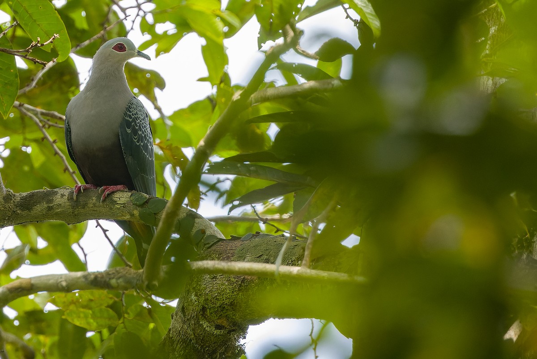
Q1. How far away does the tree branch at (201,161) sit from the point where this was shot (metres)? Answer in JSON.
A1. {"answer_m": 1.062}

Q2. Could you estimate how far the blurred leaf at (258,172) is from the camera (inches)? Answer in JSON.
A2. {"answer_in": 48.8}

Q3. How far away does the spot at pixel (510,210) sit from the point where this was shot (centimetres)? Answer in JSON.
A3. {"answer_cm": 88.0}

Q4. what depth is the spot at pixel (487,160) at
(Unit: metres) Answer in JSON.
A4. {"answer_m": 0.871}

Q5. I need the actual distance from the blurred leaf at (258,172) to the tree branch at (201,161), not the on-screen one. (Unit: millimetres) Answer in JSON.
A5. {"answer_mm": 197}

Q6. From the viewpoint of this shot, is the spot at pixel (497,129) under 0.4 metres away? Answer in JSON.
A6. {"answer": false}

